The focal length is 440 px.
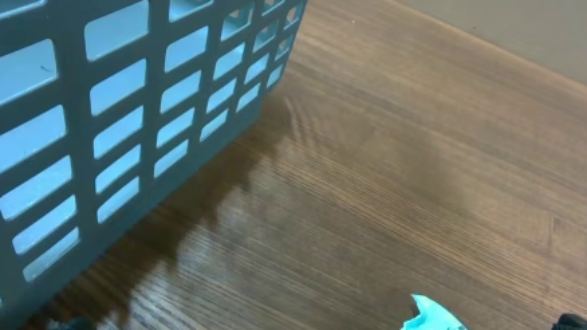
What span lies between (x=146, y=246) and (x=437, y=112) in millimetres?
292

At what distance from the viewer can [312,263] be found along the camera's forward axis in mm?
266

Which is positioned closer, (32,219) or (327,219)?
(32,219)

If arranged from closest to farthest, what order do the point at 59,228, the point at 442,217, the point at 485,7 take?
the point at 59,228 → the point at 442,217 → the point at 485,7

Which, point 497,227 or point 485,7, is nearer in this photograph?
point 497,227

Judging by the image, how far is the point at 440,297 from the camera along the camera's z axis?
0.27m

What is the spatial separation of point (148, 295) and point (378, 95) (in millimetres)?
275

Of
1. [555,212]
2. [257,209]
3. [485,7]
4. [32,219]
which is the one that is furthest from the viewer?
[485,7]

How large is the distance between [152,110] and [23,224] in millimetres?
63

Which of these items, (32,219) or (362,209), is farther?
(362,209)

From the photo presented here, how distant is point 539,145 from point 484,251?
6.85 inches

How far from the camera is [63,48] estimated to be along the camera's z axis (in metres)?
0.13

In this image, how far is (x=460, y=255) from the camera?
0.959 feet

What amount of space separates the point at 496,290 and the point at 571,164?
0.20 m

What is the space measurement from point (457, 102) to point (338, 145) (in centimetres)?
16.3

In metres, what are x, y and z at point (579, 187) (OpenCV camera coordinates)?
(0.261, 0.020, 0.375)

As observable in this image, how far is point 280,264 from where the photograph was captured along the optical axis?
10.30 inches

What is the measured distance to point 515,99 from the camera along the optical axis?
463mm

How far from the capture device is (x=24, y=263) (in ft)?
0.56

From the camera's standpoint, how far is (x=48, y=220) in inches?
7.56

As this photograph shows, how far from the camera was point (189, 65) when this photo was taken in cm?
19.0

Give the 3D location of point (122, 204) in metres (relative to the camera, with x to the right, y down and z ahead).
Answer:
(-0.082, 0.019, 0.215)

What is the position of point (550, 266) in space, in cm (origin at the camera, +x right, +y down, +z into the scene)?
(18.8, 7.4, 30.0)
